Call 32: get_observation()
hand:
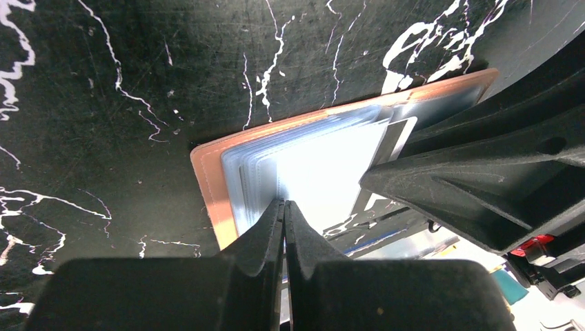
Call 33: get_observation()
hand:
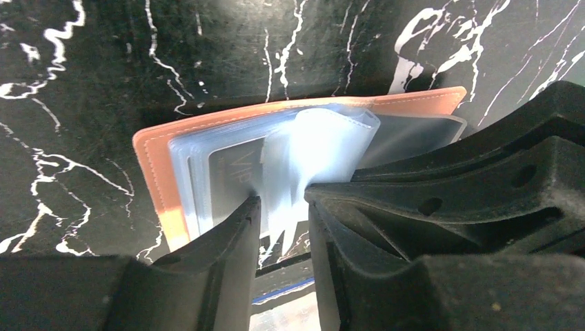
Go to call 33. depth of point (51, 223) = 12.7 centimeters
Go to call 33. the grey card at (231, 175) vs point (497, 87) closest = the grey card at (231, 175)
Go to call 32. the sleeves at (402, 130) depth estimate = 15.2 centimeters
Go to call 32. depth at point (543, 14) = 13.7 centimeters
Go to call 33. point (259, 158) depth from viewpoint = 13.6 centimeters
